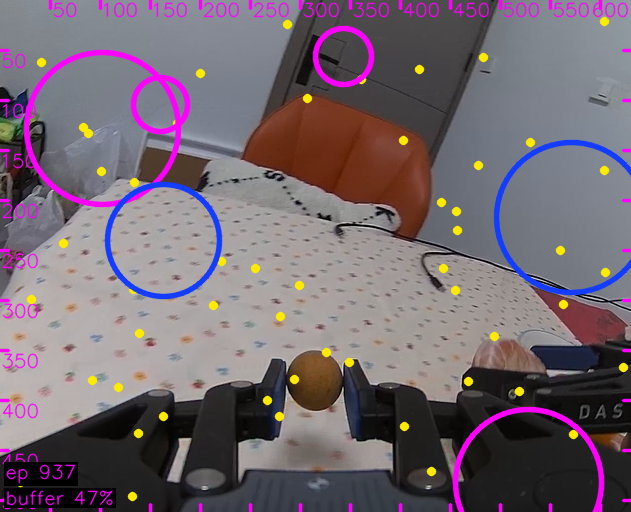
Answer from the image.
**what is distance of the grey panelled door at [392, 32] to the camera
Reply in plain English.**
Approximately 146.3 centimetres.

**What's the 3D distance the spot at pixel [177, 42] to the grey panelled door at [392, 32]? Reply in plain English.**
Close to 92.7 centimetres.

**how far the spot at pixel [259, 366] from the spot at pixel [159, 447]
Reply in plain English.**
The distance is about 17.5 centimetres.

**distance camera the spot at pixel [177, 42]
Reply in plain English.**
Its depth is about 132.2 centimetres.

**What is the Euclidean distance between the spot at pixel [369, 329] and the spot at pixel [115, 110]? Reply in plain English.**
Around 156.8 centimetres, point to point.

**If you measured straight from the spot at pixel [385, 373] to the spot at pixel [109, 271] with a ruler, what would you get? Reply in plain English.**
About 23.5 centimetres, straight-line.

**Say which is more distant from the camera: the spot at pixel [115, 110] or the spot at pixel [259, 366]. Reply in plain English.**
The spot at pixel [115, 110], by depth.

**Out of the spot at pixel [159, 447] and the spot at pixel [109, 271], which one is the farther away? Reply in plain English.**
The spot at pixel [109, 271], by depth.

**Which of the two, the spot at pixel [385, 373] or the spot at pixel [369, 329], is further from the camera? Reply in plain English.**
The spot at pixel [369, 329] is further.

